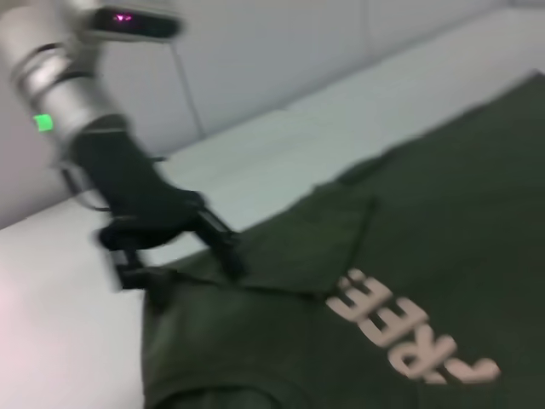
I wonder if point (528, 21) is further away from the camera than point (444, 362).
[A] No
[B] Yes
B
I wonder if point (112, 66) is further away from the camera than point (377, 244).
[A] No
[B] Yes
B
how far away is point (278, 247) from the camera in this shot
[A] 296 mm
[B] 585 mm
B
What's the z-distance of point (14, 320) from the camera?
[A] 601 mm
[B] 967 mm
A
